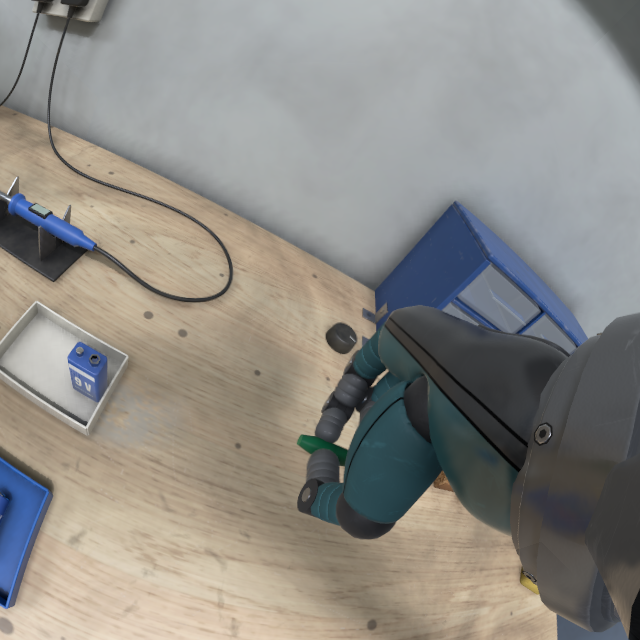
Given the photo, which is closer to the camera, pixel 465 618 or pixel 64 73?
pixel 465 618

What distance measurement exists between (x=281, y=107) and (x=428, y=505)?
513mm

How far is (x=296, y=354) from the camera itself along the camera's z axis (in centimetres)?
35.4

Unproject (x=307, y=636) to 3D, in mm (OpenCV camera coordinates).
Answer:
(-9, 239, 165)

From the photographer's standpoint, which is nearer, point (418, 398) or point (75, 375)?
point (418, 398)

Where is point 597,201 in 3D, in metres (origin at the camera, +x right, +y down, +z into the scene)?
(0.444, -0.190, 0.368)

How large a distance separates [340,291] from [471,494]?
0.429 meters

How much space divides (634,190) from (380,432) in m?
0.614

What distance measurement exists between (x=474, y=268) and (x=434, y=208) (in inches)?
6.28

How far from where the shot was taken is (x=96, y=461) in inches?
7.09

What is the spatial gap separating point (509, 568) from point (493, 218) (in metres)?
0.498

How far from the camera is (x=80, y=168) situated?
1.133ft

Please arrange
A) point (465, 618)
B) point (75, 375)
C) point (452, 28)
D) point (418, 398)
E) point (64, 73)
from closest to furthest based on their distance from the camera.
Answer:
point (418, 398)
point (75, 375)
point (465, 618)
point (452, 28)
point (64, 73)

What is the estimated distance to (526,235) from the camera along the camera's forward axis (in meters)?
0.435

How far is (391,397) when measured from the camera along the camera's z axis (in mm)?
90

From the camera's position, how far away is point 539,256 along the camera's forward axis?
1.487 ft

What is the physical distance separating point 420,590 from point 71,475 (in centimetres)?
31.7

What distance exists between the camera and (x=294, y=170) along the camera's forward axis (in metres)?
0.422

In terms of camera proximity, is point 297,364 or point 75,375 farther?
point 297,364

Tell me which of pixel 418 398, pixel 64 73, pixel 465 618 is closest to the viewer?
pixel 418 398

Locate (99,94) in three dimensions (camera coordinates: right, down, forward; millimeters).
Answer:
(-343, -350, 342)

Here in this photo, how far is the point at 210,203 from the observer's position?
17.79 inches

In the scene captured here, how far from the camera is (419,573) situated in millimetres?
245
